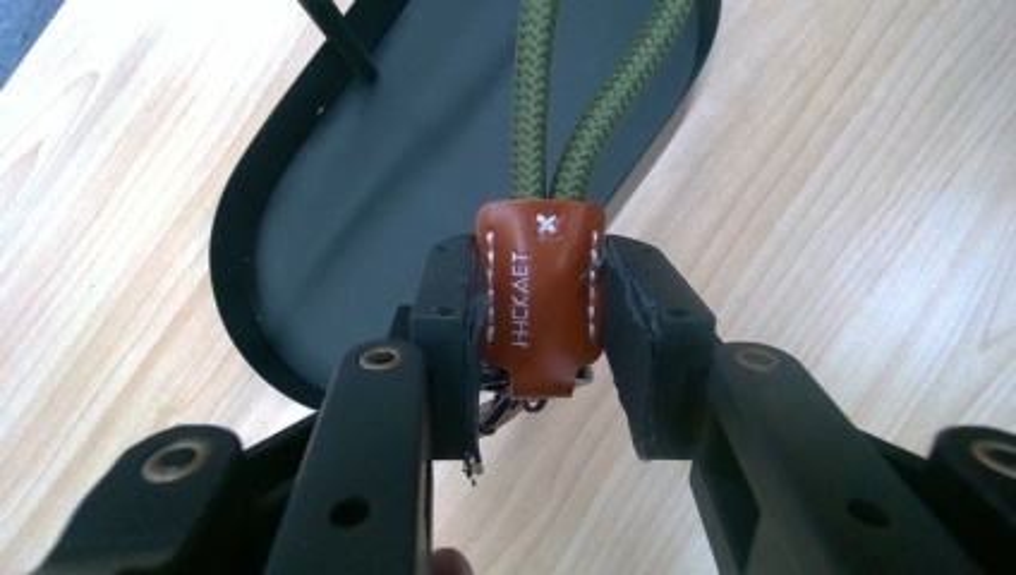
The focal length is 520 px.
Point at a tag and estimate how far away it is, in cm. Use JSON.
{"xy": [537, 233], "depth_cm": 9.2}
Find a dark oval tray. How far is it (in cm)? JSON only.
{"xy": [372, 168], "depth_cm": 27.1}
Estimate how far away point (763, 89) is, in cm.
25.6
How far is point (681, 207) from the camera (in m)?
0.257
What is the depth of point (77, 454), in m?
0.278
